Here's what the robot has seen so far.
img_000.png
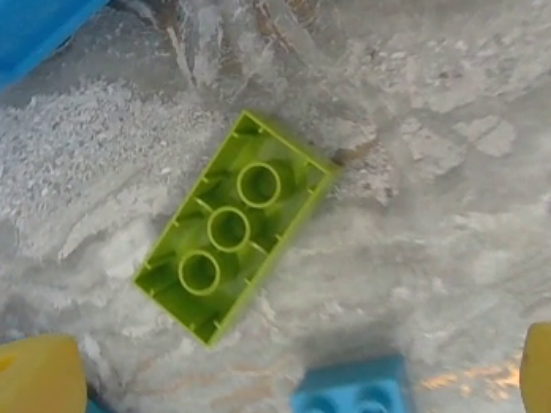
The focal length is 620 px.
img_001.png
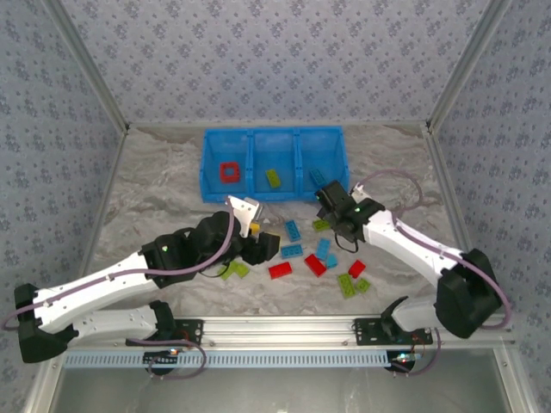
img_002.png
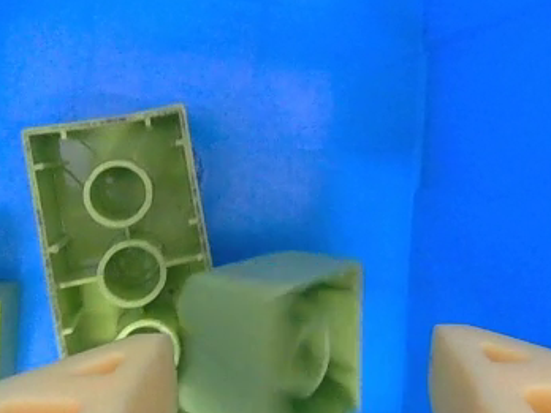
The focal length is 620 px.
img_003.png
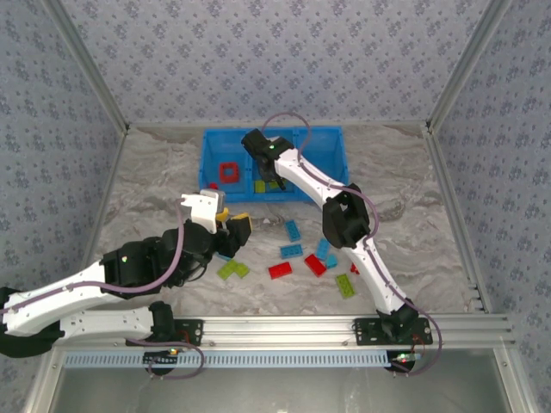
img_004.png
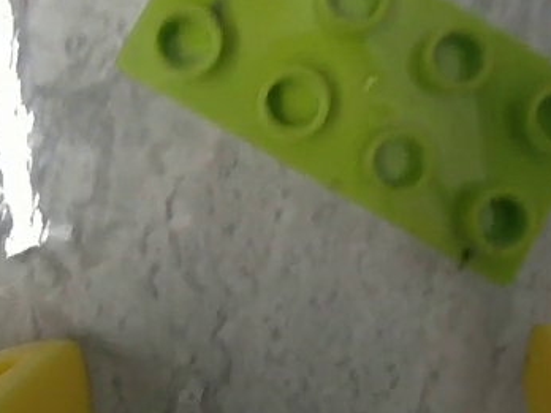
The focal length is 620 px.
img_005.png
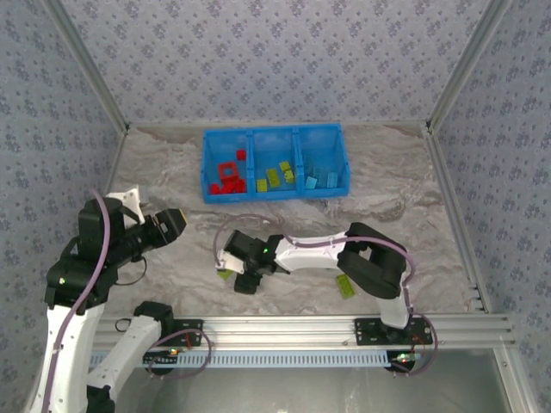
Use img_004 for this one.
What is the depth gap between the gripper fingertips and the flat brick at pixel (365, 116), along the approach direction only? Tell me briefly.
8 mm more.
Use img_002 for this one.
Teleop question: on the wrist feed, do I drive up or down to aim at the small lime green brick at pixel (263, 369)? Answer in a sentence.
Shift down, then it points at the small lime green brick at pixel (263, 369).
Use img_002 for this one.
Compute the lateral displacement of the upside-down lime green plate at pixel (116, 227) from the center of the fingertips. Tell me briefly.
36 mm to the left, approximately.
